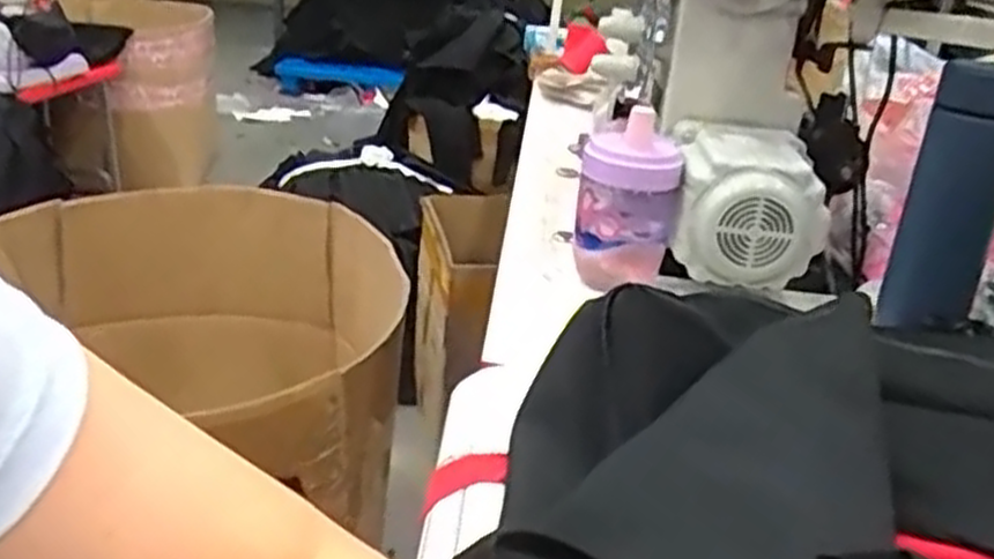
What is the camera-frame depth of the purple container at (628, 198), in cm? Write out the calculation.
Opposite edges: (636, 104), (620, 284)
Actual size parallel to the image plane ≈ 15.1 cm
Size in the image = √((636 − 620)² + (284 − 104)²) = 181 px
Focal length ≈ 910 px
Depth = focal length × actual size ÷ size in the image = 910 × 15.1 ÷ 181 = 75.9 cm
